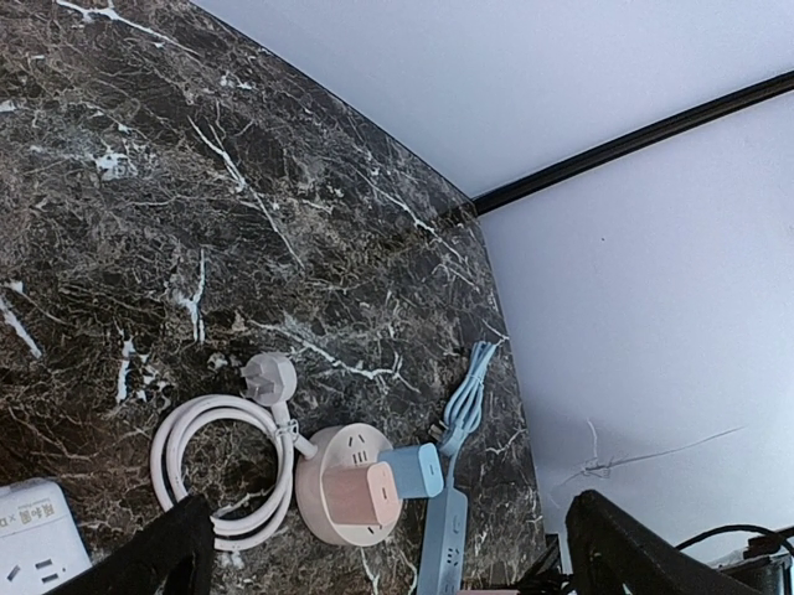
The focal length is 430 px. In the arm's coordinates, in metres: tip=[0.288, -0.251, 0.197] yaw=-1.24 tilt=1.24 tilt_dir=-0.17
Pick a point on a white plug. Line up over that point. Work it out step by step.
White plug: pixel (56, 558)
Spot straight below the gripper: (124, 505)
Gap right in the picture ~ -0.047 m
Gap up in the picture ~ -0.030 m
Picture right, in the arm's axes = (cos(yaw), sin(yaw)) = (cos(-1.24), sin(-1.24)) = (0.325, -0.946)
Picture up, in the arm's axes = (-sin(yaw), cos(yaw)) = (0.946, 0.325)
Move = gap right * picture right + gap up * picture up = -0.047 * (0.325, -0.946) + (-0.030) * (0.946, 0.325) = (-0.044, 0.035) m
Goal = tip + move = (0.288, -0.251) + (-0.044, 0.035) = (0.244, -0.216) m
Length of the move = sqrt((-0.044)**2 + 0.035**2) = 0.056 m
Lined up before moving (within 0.02 m)? 0.056 >= 0.02, so no
